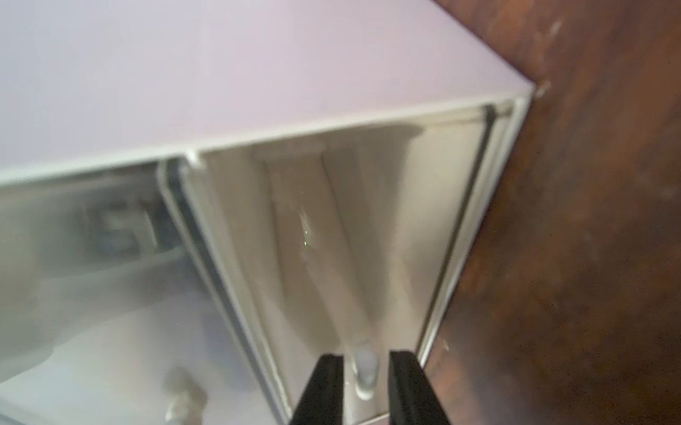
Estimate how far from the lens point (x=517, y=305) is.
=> Around 7.6 cm.
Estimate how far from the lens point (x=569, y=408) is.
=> Around 6.8 cm.
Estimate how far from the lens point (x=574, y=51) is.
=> Around 4.7 cm.
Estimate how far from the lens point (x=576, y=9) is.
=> Around 4.6 cm.
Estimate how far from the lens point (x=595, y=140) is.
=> Around 4.8 cm.
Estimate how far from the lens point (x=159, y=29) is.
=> Around 6.3 cm.
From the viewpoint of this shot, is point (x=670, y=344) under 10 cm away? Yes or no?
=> Yes.
